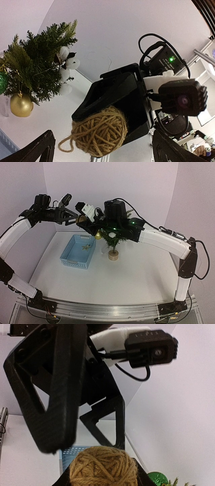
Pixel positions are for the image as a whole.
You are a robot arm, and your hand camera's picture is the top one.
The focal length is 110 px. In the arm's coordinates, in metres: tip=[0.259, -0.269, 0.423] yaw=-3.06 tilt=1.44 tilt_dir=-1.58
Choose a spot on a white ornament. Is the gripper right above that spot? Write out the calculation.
White ornament: pixel (65, 66)
Where the gripper would land: (103, 138)
Error right in the picture ≈ -0.059 m
Error up in the picture ≈ 0.176 m
Picture right, in the arm's axes = (cos(yaw), sin(yaw)) = (cos(-3.06), sin(-3.06)) = (-0.997, -0.082)
Picture up, in the arm's axes = (-sin(yaw), cos(yaw)) = (0.082, -0.997)
Move = error right × picture right + error up × picture up = -0.059 × (-0.997, -0.082) + 0.176 × (0.082, -0.997) = (0.073, -0.171) m
Target = tip + move = (0.259, -0.269) + (0.073, -0.171) = (0.332, -0.440) m
Distance to move = √(0.073² + (-0.171)²) = 0.186 m
Lined up (within 0.02 m)? 0.186 ≥ 0.02, so no
